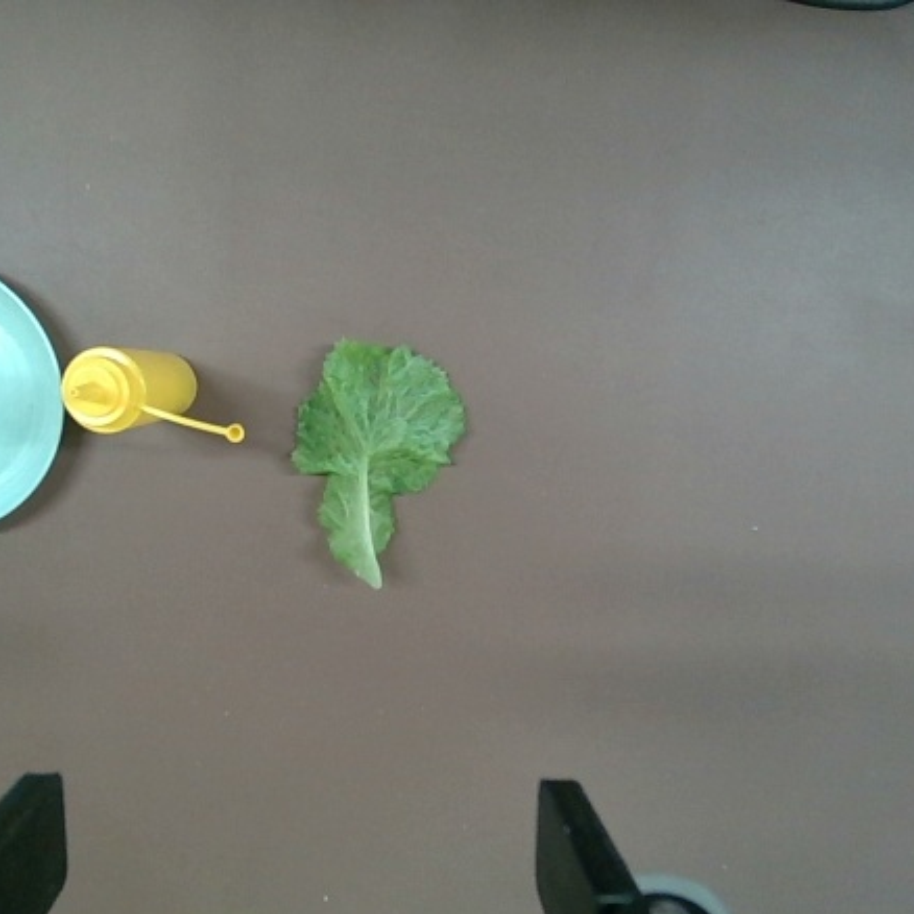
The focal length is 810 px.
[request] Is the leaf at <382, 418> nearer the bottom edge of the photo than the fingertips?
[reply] no
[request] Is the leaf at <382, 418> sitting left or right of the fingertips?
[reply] right
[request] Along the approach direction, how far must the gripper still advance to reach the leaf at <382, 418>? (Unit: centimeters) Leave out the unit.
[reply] 42.0
